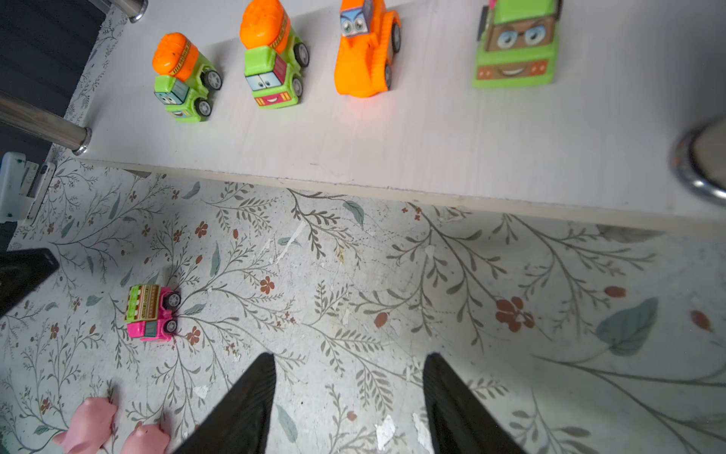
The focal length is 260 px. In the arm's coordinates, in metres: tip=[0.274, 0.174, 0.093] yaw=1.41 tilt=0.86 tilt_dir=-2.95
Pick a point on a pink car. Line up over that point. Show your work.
Pink car: pixel (152, 300)
Spot straight below the gripper: (395, 343)
Offset right in the picture ≈ -0.215 m
Offset up in the picture ≈ 0.030 m
Picture right, in the arm's axes = (cos(yaw), sin(yaw)) = (cos(1.41), sin(1.41)) = (0.160, 0.987)
Picture up, in the arm's axes = (-sin(yaw), cos(yaw)) = (-0.987, 0.160)
Move = offset right × picture right + offset up × picture up = -0.215 × (0.160, 0.987) + 0.030 × (-0.987, 0.160) = (-0.064, -0.207) m
Target = tip + move = (0.274, 0.174) + (-0.064, -0.207) = (0.210, -0.033) m
Length of the move = √((-0.064)² + (-0.207)²) = 0.217 m
Lined up before the move (within 0.02 m)? 0.217 ≥ 0.02, so no
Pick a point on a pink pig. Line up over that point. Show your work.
Pink pig: pixel (142, 437)
Spot straight below the gripper: (395, 343)
Offset right in the picture ≈ -0.203 m
Offset up in the picture ≈ -0.068 m
Picture right, in the arm's axes = (cos(yaw), sin(yaw)) = (cos(1.41), sin(1.41)) = (0.160, 0.987)
Picture up, in the arm's axes = (-sin(yaw), cos(yaw)) = (-0.987, 0.160)
Move = offset right × picture right + offset up × picture up = -0.203 × (0.160, 0.987) + (-0.068) × (-0.987, 0.160) = (0.035, -0.211) m
Target = tip + move = (0.274, 0.174) + (0.035, -0.211) = (0.309, -0.037) m
Length of the move = √(0.035² + (-0.211)²) = 0.214 m
Lined up before the move (within 0.02 m)? 0.214 ≥ 0.02, so no
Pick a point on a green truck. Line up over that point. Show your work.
Green truck: pixel (518, 35)
Spot straight below the gripper: (395, 343)
Offset right in the picture ≈ 0.074 m
Offset up in the picture ≈ 0.109 m
Picture right, in the arm's axes = (cos(yaw), sin(yaw)) = (cos(1.41), sin(1.41)) = (0.160, 0.987)
Picture up, in the arm's axes = (-sin(yaw), cos(yaw)) = (-0.987, 0.160)
Move = offset right × picture right + offset up × picture up = 0.074 × (0.160, 0.987) + 0.109 × (-0.987, 0.160) = (-0.096, 0.090) m
Target = tip + move = (0.274, 0.174) + (-0.096, 0.090) = (0.178, 0.264) m
Length of the move = √((-0.096)² + 0.090²) = 0.132 m
Lined up before the move (within 0.02 m)? 0.132 ≥ 0.02, so no
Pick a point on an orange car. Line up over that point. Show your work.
Orange car: pixel (369, 24)
Spot straight below the gripper: (395, 343)
Offset right in the picture ≈ 0.018 m (measured in the arm's xy plane; from this camera angle, the point appears left of the landing spot)
Offset up in the picture ≈ 0.142 m
Picture right, in the arm's axes = (cos(yaw), sin(yaw)) = (cos(1.41), sin(1.41)) = (0.160, 0.987)
Picture up, in the arm's axes = (-sin(yaw), cos(yaw)) = (-0.987, 0.160)
Move = offset right × picture right + offset up × picture up = 0.018 × (0.160, 0.987) + 0.142 × (-0.987, 0.160) = (-0.137, 0.040) m
Target = tip + move = (0.274, 0.174) + (-0.137, 0.040) = (0.137, 0.214) m
Length of the move = √((-0.137)² + 0.040²) = 0.143 m
Lined up before the move (within 0.02 m)? 0.143 ≥ 0.02, so no
